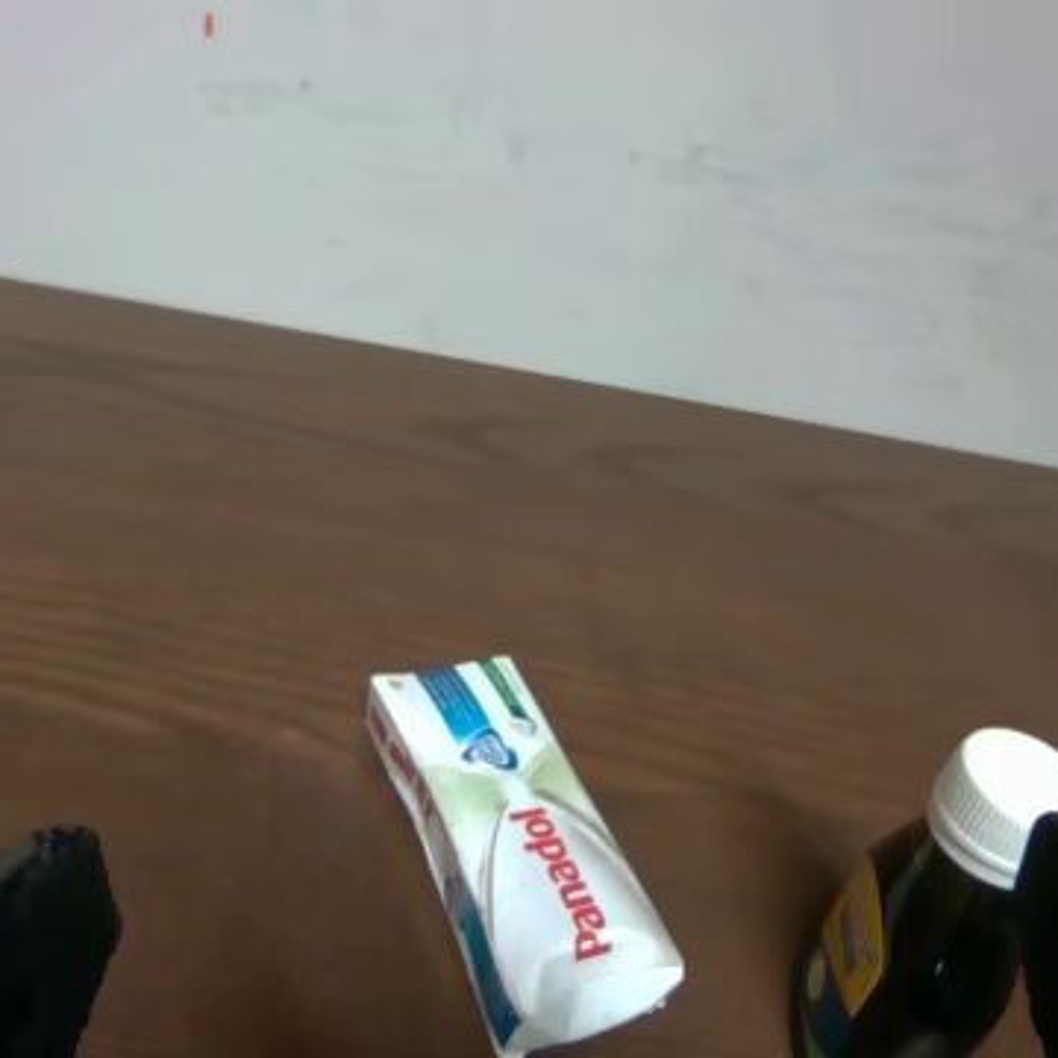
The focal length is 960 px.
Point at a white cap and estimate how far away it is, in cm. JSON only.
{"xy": [1009, 780], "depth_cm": 20.6}
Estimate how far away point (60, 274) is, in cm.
59.9
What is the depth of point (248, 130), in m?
0.546
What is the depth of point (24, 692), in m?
0.324
